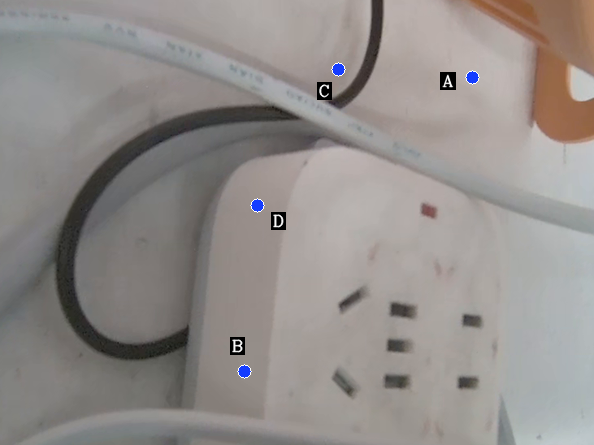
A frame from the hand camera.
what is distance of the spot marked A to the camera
About 0.208 m
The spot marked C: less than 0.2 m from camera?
Yes
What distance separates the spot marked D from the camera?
About 0.100 m
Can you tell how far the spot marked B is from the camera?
About 0.095 m
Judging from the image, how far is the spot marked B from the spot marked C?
About 0.087 m
